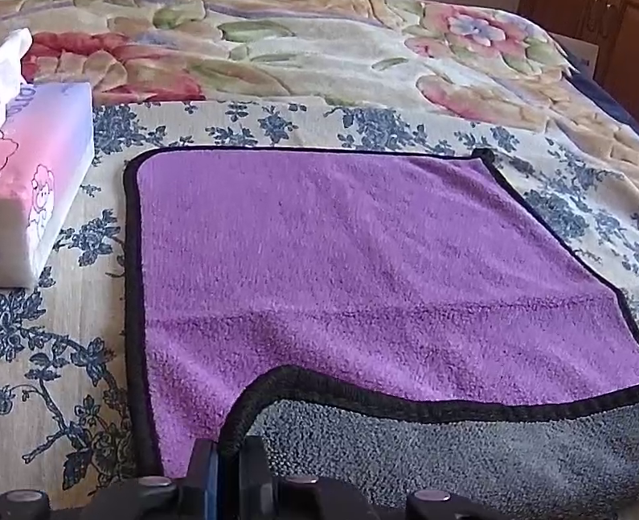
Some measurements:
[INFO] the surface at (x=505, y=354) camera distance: 27.6 centimetres
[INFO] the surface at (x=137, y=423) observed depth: 20.7 centimetres
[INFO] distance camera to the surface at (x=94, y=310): 25.9 centimetres
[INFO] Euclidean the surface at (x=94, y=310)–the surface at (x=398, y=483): 16.1 centimetres
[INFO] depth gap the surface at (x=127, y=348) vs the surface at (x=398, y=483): 6.7 centimetres
